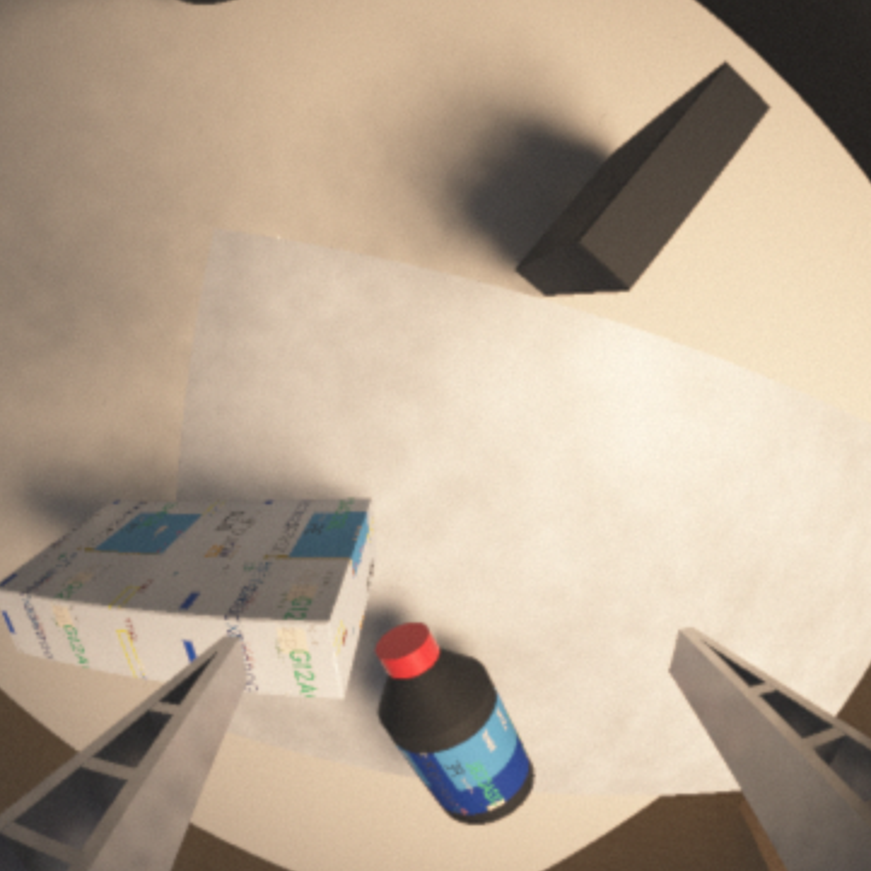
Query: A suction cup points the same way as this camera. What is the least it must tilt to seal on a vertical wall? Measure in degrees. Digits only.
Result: 76
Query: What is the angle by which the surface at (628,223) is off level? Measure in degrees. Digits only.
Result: 0
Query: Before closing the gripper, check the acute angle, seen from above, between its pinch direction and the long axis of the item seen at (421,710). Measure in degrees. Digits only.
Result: 67
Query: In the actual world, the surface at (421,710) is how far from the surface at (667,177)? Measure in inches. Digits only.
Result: 9.6
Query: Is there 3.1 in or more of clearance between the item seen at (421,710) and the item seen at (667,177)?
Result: yes
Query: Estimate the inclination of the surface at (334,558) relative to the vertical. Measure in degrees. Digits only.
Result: 0
